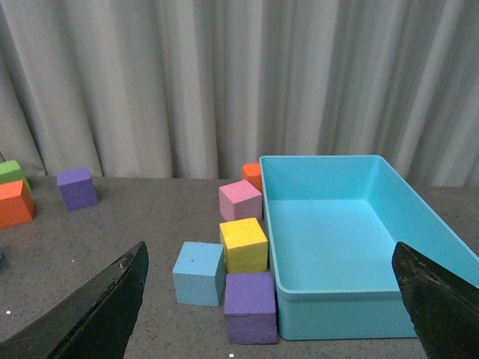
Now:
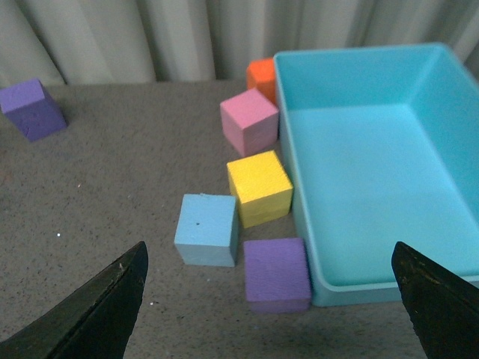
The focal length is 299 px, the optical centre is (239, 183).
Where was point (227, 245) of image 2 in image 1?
[213, 275]
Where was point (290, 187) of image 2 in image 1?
[265, 240]
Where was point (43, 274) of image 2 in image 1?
[56, 305]
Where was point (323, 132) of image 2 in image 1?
[299, 215]
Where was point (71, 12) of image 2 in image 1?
[122, 126]
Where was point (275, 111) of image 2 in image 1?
[260, 193]
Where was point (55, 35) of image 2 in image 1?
[106, 141]
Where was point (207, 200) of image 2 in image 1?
[202, 246]
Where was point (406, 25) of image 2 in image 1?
[359, 147]
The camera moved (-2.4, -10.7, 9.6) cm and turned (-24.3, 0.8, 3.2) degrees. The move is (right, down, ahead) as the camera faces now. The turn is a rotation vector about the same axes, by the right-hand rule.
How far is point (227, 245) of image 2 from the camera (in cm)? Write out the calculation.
Match in image 1: (213, 275)
Lens distortion: small
Without the rotation = (213, 275) rotated by (24.3, -0.8, -3.2) degrees = (211, 147)
Parallax in y = 147 - 245 = -98 px
Pixels from centre = 147 - 183 = -36 px
Depth = (focal length * move down - pixels from centre * move ahead) / parallax = (299 * (-10.7) - (-36) * 9.6) / (-98) = (-3199.3 - (-345.6)) / (-98) = -2853.7 / (-98) = 29.1 cm
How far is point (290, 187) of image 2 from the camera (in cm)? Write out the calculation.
Match in image 1: (265, 240)
Lens distortion: small
Without the rotation = (265, 240) rotated by (24.3, -0.8, -3.2) degrees = (261, 110)
Parallax in y = 110 - 187 = -77 px
Pixels from centre = 110 - 183 = -73 px
Depth = (focal length * move down - pixels from centre * move ahead) / parallax = (299 * (-10.7) - (-73) * 9.6) / (-77) = (-3199.3 - (-700.8)) / (-77) = -2498.5 / (-77) = 32.4 cm
